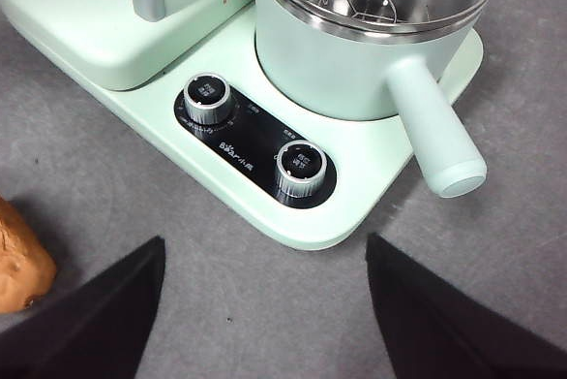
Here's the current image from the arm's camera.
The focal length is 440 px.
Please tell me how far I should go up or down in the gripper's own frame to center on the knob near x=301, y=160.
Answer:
1.6 inches down
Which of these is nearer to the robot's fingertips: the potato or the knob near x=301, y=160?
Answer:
The knob
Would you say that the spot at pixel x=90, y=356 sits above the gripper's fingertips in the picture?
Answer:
No
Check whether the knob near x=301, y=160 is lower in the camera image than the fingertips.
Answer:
No
